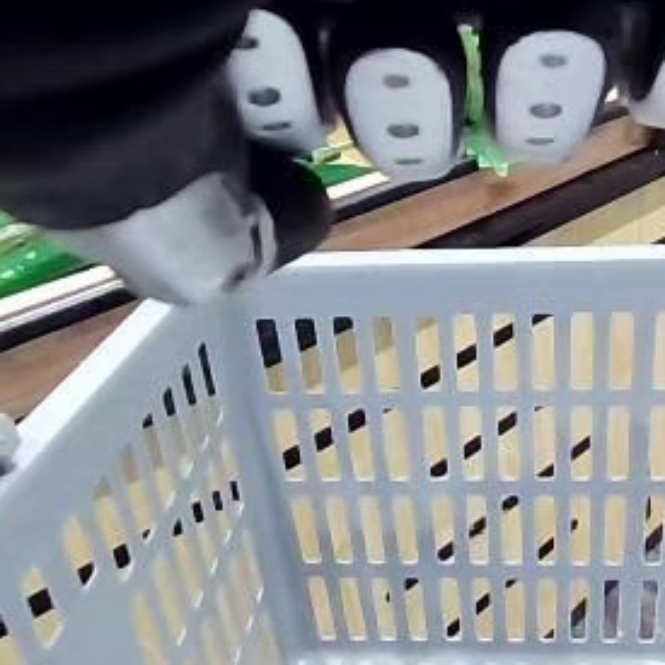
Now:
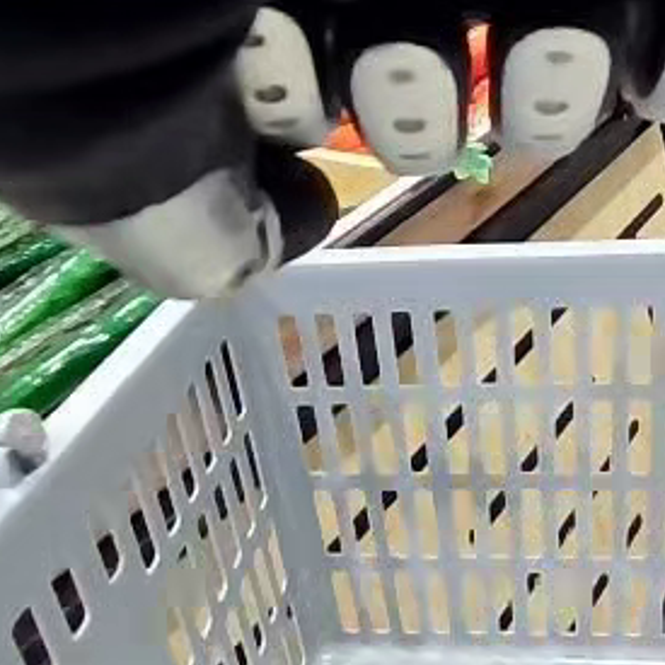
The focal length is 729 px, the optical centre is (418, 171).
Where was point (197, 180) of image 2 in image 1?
on the gripper
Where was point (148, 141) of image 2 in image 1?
on the gripper
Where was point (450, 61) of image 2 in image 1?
on the gripper
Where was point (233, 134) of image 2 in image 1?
on the gripper
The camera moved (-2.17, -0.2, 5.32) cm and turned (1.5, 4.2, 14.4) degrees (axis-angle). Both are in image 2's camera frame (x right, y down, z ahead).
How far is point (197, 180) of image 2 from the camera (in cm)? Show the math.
Same point in image 1: it moves with the camera, so can't triangulate
Depth by eye ~ 7.3 cm
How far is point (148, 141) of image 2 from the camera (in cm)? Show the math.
Same point in image 1: it moves with the camera, so can't triangulate
Depth by eye ~ 6.4 cm
